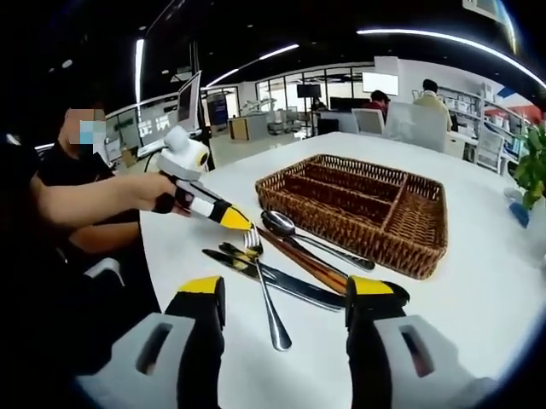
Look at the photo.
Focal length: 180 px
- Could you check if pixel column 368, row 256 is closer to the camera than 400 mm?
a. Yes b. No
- a
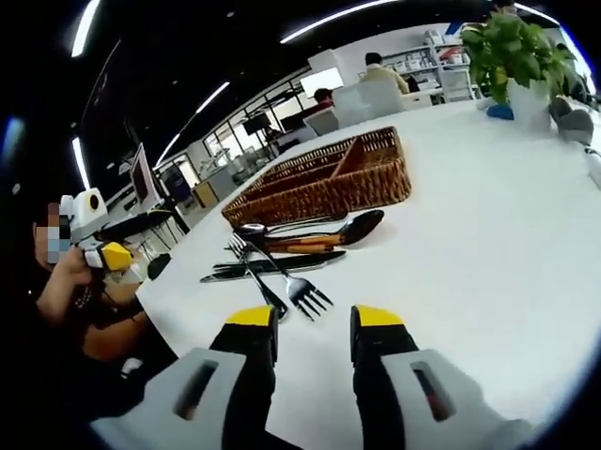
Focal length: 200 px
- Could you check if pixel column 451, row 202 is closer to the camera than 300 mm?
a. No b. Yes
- b
